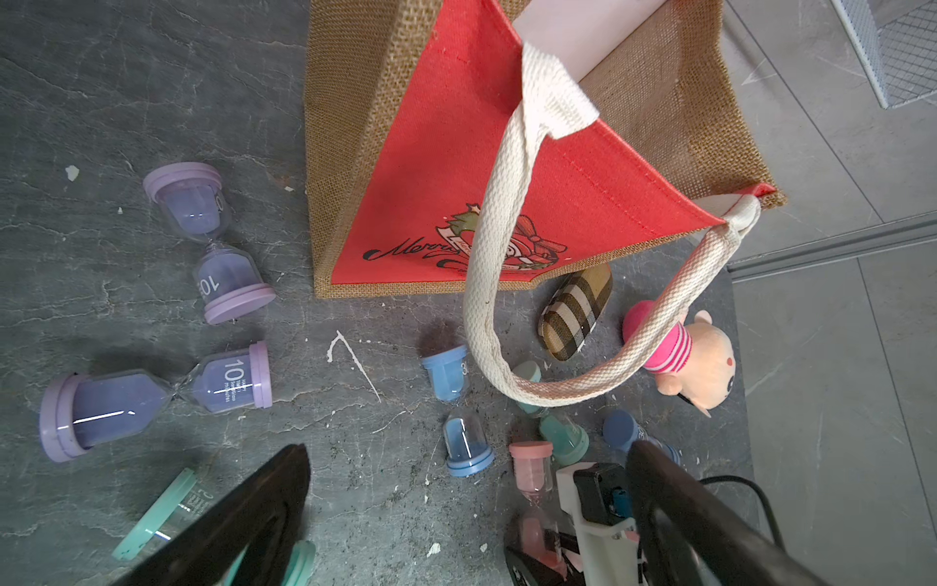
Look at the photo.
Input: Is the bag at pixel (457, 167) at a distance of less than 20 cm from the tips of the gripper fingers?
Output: yep
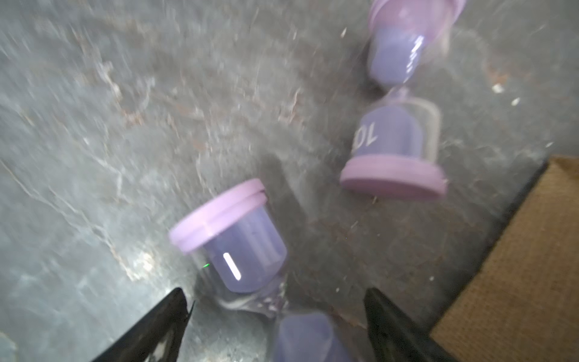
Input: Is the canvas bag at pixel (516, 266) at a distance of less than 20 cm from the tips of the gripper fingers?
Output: yep
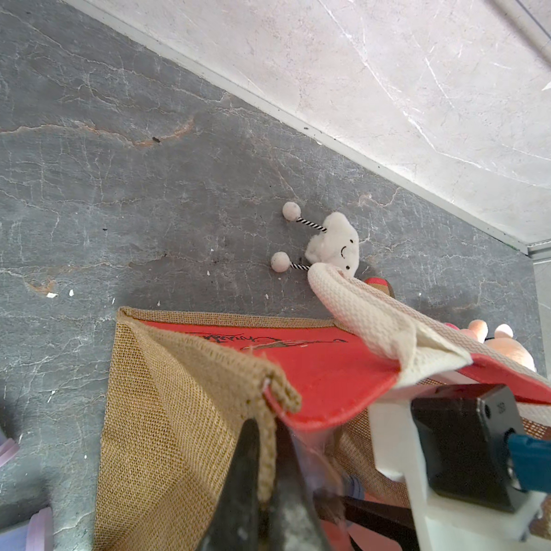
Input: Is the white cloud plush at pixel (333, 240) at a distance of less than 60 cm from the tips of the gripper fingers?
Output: yep
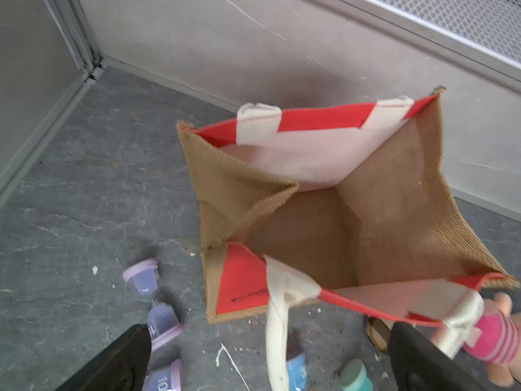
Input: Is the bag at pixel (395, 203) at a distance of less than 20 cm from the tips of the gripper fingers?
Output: nope
